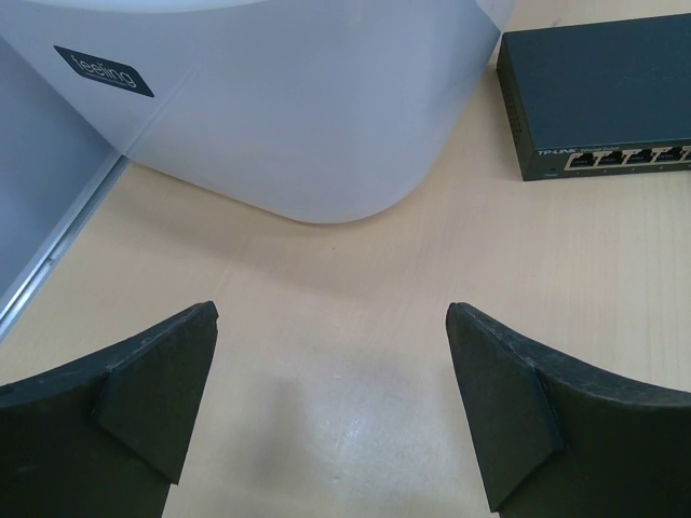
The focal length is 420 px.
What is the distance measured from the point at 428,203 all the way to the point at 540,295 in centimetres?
7.7

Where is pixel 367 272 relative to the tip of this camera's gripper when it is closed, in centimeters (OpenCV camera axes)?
(1.6, -1.2, 7.3)

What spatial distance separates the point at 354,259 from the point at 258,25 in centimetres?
13.3

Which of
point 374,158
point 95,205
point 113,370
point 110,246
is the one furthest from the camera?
point 95,205

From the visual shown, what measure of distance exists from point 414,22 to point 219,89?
0.07 metres

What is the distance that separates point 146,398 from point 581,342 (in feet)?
0.59

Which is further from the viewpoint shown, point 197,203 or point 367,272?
point 197,203

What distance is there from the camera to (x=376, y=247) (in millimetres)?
229

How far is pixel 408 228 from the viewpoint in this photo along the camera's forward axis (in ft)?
0.76

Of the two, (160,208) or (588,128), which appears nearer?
(588,128)

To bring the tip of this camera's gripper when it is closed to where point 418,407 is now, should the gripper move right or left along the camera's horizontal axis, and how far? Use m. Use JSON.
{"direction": "right", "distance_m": 0.037}

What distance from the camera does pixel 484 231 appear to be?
0.23 metres

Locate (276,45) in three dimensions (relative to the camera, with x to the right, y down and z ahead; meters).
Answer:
(-0.021, -0.063, 0.121)

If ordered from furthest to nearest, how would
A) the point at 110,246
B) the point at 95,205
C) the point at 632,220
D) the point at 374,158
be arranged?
the point at 95,205
the point at 110,246
the point at 632,220
the point at 374,158

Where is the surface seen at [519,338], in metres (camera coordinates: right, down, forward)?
(0.043, 0.018, 0.105)

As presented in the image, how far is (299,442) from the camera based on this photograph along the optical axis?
18.6cm

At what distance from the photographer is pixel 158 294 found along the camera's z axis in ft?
0.77

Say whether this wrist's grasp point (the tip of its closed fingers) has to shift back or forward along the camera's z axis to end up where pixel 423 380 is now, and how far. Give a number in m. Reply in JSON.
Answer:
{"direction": "forward", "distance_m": 0.043}

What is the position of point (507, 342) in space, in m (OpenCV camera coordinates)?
(0.039, 0.019, 0.102)

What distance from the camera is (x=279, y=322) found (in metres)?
0.22

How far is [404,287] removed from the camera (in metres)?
0.22

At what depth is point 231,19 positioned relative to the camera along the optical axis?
0.371ft

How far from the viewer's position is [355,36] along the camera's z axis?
0.401ft

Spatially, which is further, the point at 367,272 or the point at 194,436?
the point at 367,272

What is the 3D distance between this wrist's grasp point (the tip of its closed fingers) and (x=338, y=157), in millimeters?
67

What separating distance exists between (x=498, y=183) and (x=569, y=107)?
0.180 feet

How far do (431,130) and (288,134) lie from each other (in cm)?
7.9
